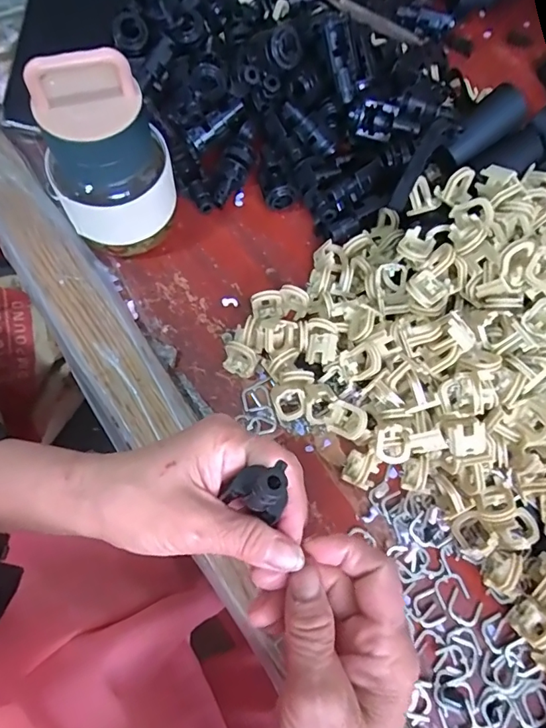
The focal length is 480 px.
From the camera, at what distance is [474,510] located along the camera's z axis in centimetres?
29.2

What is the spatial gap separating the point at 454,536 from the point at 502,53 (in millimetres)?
437

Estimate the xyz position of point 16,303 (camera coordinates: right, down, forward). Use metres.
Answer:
(-0.423, -0.099, 0.793)

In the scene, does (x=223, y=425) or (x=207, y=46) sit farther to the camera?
(x=207, y=46)

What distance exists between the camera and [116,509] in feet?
0.678

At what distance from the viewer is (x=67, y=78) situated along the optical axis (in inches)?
10.31

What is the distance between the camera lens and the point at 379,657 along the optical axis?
19.5 centimetres

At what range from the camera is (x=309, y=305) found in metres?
0.349

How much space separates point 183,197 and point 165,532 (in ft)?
0.856

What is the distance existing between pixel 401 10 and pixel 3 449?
48.5cm

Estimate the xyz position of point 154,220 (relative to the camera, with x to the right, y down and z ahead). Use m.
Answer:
(-0.081, -0.098, 0.329)

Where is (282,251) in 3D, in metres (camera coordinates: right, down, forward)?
(0.007, -0.087, 0.370)

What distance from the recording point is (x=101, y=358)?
0.318 metres

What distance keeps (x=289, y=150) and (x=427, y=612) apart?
0.341 meters

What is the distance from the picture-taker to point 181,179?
14.44 inches

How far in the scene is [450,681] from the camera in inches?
10.81

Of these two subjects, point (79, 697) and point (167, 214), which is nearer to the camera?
point (79, 697)

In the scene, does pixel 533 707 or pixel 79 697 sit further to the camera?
pixel 533 707

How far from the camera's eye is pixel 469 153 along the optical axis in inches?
13.53

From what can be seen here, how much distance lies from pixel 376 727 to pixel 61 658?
164mm

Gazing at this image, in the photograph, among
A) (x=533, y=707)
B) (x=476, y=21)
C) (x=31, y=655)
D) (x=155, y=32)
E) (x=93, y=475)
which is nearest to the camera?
(x=93, y=475)

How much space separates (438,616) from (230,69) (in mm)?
398

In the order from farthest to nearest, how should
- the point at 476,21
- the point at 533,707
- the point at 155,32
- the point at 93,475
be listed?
the point at 476,21
the point at 155,32
the point at 533,707
the point at 93,475
